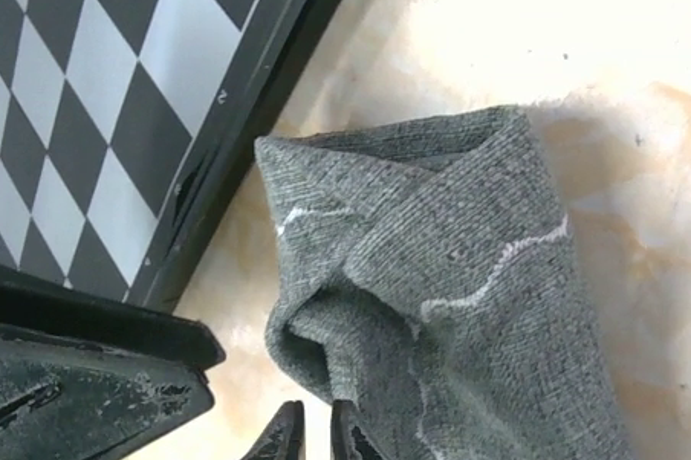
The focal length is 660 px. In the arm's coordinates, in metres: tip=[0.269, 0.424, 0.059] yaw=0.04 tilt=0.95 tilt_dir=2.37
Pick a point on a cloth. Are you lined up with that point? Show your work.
Cloth: at (433, 326)
Going straight down, the gripper lands at: (429, 372)
Offset right in the image ≈ 0.018 m
Offset up in the image ≈ 0.020 m
Image right, in the arm's axes = (cos(yaw), sin(yaw)) = (cos(0.04), sin(0.04)) = (0.999, 0.040)
Image up, in the arm's axes = (-sin(yaw), cos(yaw)) = (-0.040, 0.999)
Move = offset right × image right + offset up × image up = 0.018 × (0.999, 0.040) + 0.020 × (-0.040, 0.999) = (0.017, 0.021) m
Goal = tip + move = (0.269, 0.424) + (0.017, 0.021) = (0.286, 0.445) m
Length of the move = √(0.017² + 0.021²) = 0.027 m
Lined up (within 0.02 m)? 0.027 ≥ 0.02, so no
